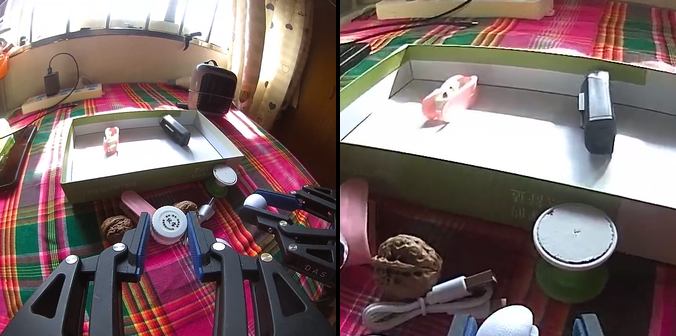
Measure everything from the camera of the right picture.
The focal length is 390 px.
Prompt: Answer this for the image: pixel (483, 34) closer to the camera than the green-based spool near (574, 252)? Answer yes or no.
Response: No.

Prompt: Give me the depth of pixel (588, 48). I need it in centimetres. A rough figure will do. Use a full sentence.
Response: The camera is separated from pixel (588, 48) by 39 centimeters.

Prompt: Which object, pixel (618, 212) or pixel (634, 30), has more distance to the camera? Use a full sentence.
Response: Given pixel (618, 212) and pixel (634, 30), the farther one from the lens is pixel (634, 30).

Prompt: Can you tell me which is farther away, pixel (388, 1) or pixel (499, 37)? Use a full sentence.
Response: Of pixel (388, 1) and pixel (499, 37), the one with the larger depth is pixel (388, 1).

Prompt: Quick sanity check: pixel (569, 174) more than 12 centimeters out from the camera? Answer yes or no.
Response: Yes.

